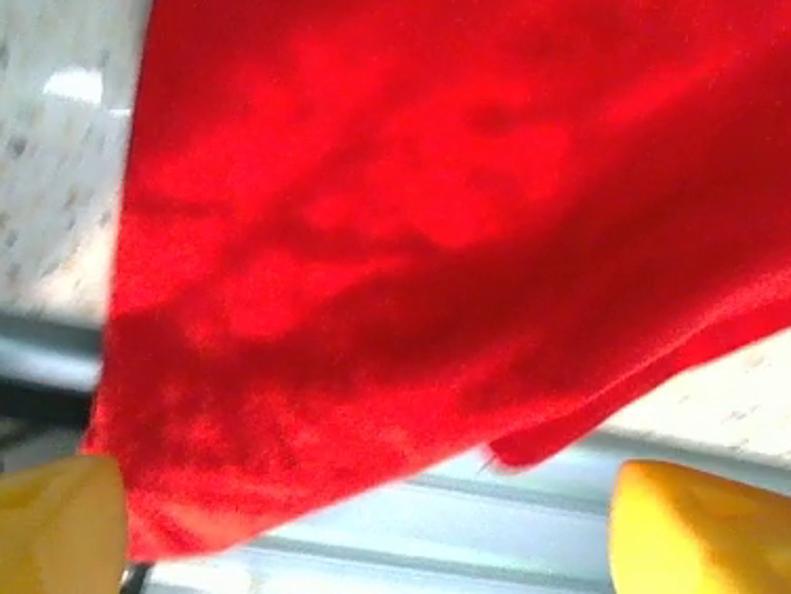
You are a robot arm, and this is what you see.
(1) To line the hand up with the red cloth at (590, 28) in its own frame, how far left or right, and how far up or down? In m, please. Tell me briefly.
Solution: It's 0.04 meters right and 0.03 meters up.
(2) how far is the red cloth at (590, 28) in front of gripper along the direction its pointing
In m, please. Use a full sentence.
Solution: Depth-wise, along the approach, the red cloth at (590, 28) lies in front of the fingers by 0.08 meters.
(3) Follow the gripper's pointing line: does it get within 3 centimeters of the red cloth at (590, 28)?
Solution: no
